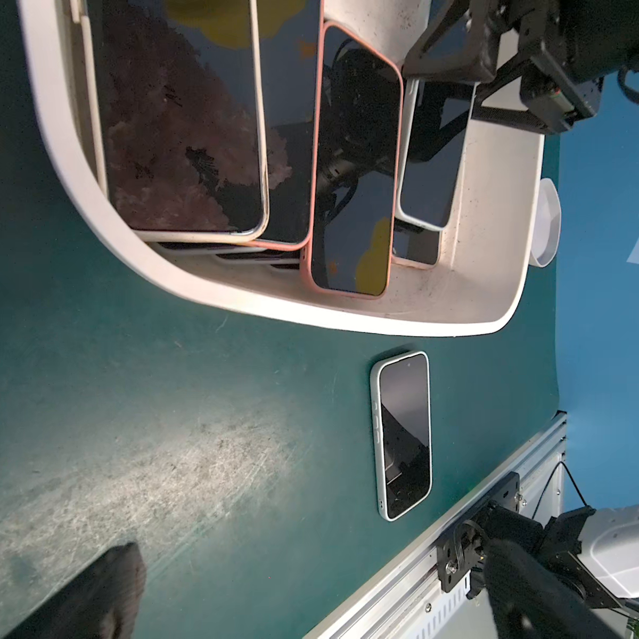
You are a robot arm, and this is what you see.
Tell me how far the end effector's fingertips are from the pale-cased phone near (429, 161).
A. 60.4 cm
B. 28.4 cm
C. 272.8 cm
D. 128.4 cm
Answer: B
